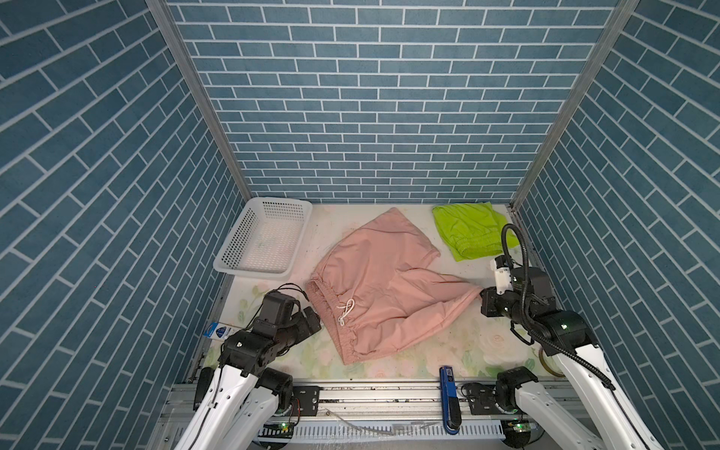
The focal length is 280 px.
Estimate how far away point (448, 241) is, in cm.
110.1
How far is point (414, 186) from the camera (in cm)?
121.0
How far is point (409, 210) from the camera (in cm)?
124.5
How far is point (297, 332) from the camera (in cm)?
67.6
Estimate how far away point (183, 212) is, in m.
0.828
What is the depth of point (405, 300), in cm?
92.4
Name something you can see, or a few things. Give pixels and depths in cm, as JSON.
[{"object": "blue handheld tool", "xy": [447, 374], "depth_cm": 76.5}]
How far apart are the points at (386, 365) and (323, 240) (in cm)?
52.8
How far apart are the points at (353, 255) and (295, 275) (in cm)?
22.9
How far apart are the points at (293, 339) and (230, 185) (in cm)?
75.1
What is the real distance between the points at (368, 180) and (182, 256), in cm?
71.8
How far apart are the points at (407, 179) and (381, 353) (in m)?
0.699
